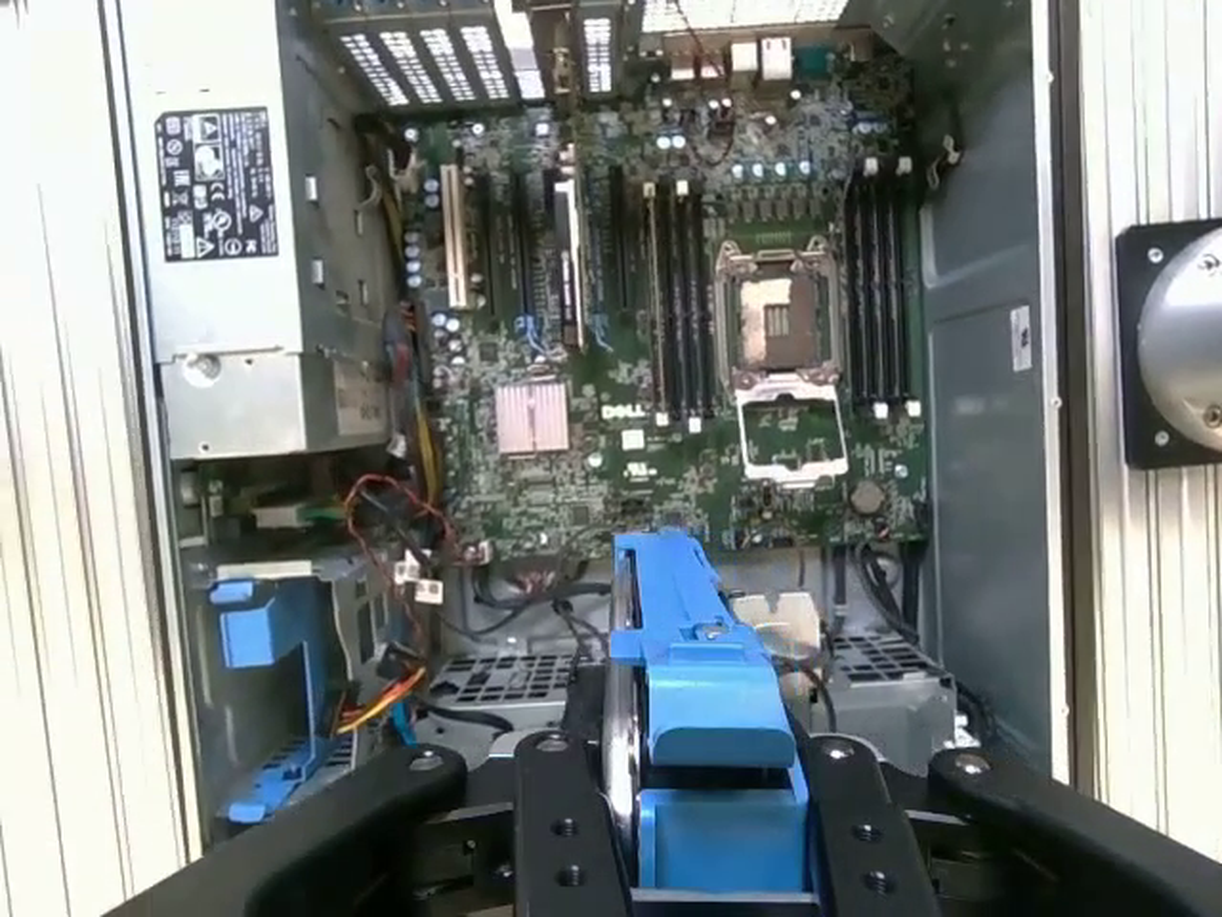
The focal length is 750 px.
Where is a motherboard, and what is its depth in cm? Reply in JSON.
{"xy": [663, 285], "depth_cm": 46.7}
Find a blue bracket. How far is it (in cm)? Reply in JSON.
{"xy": [270, 619], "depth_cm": 34.8}
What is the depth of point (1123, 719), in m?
0.51
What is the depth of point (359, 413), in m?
0.40
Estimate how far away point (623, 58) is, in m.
0.42
